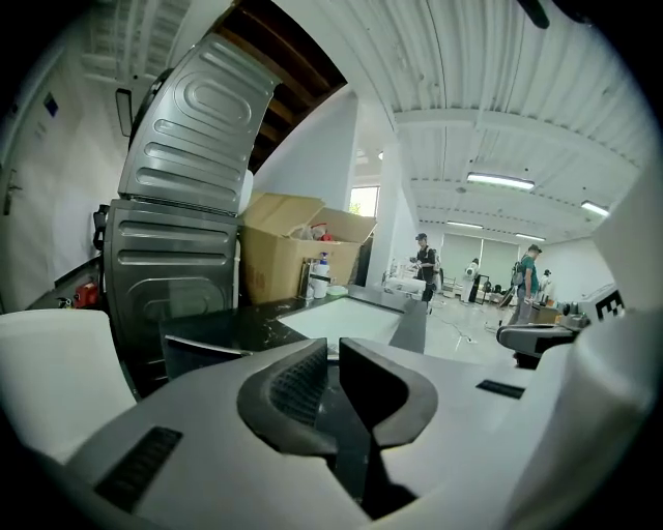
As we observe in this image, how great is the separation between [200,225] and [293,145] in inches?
69.07

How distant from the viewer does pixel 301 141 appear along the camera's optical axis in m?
1.588

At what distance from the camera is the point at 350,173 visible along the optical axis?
130.7 centimetres

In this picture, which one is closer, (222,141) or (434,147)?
(222,141)

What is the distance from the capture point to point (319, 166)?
4.754 ft

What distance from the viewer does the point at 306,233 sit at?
81.0 cm

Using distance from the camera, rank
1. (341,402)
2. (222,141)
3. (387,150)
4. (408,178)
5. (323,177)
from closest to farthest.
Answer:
(341,402), (222,141), (323,177), (387,150), (408,178)

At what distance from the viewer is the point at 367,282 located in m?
2.134

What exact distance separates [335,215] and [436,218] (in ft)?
16.906

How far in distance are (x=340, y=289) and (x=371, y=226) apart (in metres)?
0.562

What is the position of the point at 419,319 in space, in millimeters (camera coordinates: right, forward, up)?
(345, 555, -220)

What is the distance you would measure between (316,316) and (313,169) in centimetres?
153.1

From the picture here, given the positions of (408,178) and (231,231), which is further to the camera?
(408,178)

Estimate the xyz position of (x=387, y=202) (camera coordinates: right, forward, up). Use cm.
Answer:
(77.2, 200.9, 85.2)

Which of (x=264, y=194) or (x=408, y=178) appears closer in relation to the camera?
(x=264, y=194)

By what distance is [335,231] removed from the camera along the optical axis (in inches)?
45.69

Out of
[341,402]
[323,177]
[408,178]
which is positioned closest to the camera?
[341,402]

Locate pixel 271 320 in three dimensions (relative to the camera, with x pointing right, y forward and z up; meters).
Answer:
(-0.177, 0.431, -0.167)

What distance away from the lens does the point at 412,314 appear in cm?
61.8

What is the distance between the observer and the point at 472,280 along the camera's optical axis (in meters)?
4.016

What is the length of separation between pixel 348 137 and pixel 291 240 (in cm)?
137.8

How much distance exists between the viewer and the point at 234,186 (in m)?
0.593

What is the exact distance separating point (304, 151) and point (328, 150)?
1.196 feet
